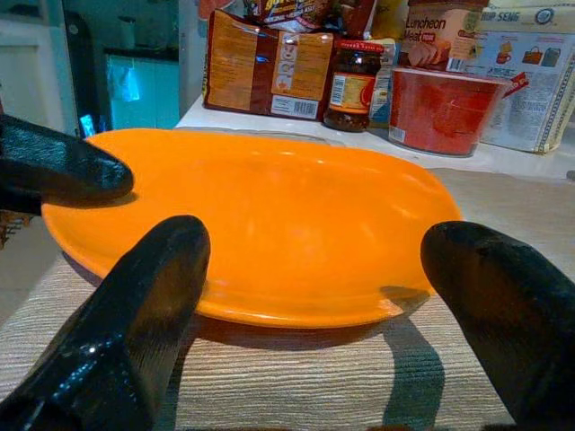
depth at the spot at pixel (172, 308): 0.078 m.
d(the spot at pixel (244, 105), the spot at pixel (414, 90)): 0.220 m.
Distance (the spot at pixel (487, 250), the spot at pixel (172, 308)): 0.069 m.
